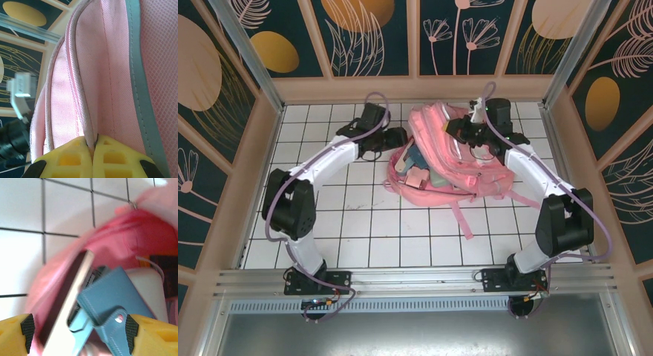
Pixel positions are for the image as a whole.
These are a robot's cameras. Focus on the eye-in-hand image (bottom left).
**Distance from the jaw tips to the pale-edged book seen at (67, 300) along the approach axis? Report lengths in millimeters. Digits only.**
79

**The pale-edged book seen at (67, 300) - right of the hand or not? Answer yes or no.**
no

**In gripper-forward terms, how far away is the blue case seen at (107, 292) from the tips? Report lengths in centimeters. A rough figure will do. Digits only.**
9

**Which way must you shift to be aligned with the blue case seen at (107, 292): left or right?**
right

